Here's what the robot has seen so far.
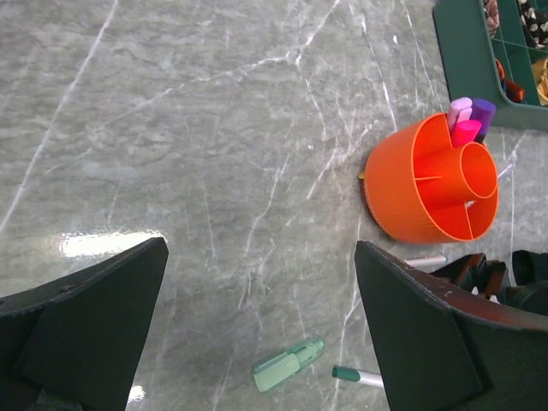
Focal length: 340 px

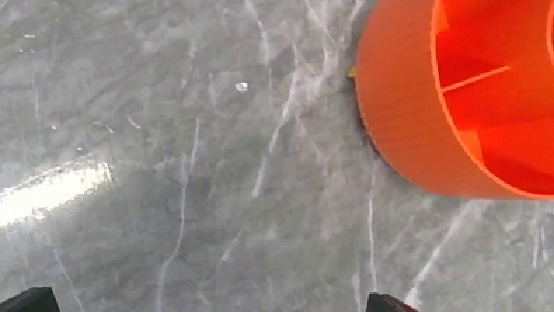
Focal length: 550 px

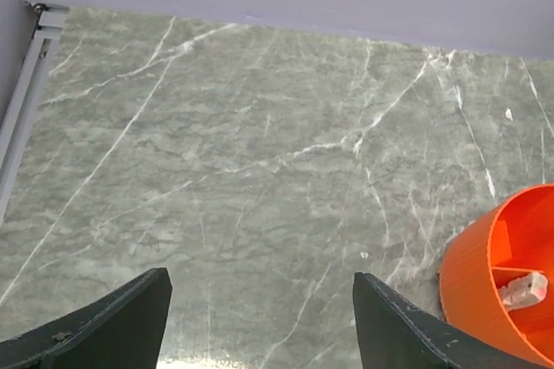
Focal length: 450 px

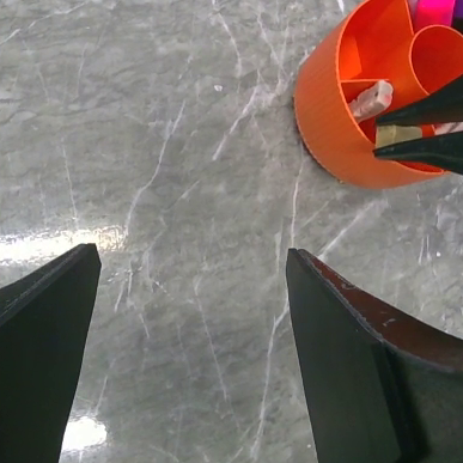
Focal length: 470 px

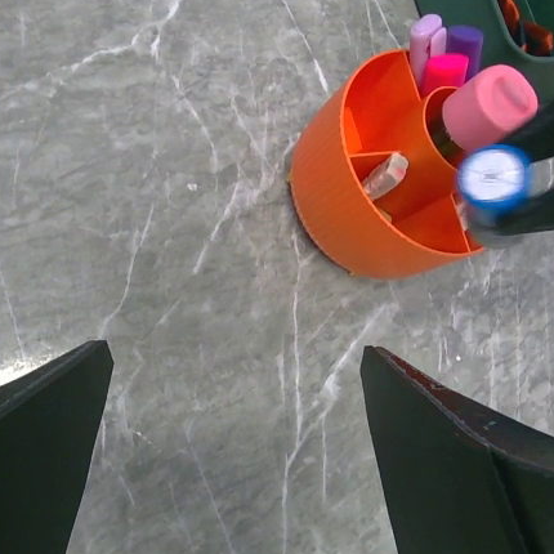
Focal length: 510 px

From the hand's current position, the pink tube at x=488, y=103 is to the right.
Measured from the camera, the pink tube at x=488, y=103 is 27.9 centimetres away.
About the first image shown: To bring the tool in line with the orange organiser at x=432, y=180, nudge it right.
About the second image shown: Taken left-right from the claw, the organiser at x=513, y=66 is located 14.2 centimetres right.
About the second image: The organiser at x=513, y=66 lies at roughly 26.5 centimetres from the camera.
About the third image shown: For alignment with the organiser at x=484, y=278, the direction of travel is right.
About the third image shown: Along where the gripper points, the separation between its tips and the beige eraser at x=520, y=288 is 9.0 centimetres.
